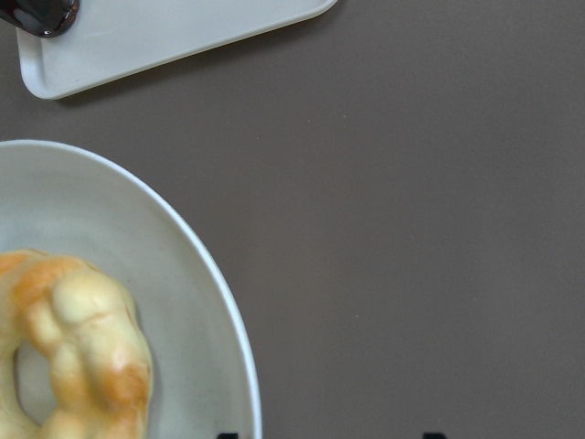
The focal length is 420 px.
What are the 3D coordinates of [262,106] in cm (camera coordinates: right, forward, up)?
(-2.4, 32.3, 8.5)

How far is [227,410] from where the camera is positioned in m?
0.19

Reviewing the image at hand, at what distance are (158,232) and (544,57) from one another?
0.26 m

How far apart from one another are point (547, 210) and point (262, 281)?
19.8cm

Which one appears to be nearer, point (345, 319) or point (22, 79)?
point (345, 319)

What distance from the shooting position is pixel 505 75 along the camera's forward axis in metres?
0.27

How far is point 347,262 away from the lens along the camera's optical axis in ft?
0.99

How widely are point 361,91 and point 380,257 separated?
0.12 m

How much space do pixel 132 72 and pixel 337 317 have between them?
25.9 centimetres

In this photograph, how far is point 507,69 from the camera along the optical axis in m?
0.27

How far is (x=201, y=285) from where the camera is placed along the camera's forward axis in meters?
0.20

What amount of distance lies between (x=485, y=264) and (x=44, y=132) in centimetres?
38.7

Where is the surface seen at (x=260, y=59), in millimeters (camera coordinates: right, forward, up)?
(-25, 324, 121)

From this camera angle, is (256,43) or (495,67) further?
(256,43)

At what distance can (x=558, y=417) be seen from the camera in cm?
26.1

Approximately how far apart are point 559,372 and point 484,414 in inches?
2.10

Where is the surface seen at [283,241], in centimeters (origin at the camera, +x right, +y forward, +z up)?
(-0.7, 31.6, -1.8)

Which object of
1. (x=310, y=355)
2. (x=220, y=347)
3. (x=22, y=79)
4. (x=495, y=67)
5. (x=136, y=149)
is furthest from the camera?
(x=22, y=79)

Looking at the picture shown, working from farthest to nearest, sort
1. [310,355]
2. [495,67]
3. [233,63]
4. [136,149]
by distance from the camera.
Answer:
[136,149]
[233,63]
[310,355]
[495,67]

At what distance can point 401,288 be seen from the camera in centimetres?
29.1

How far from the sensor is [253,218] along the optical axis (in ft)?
1.06

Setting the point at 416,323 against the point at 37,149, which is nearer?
the point at 37,149

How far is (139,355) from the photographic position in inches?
8.07
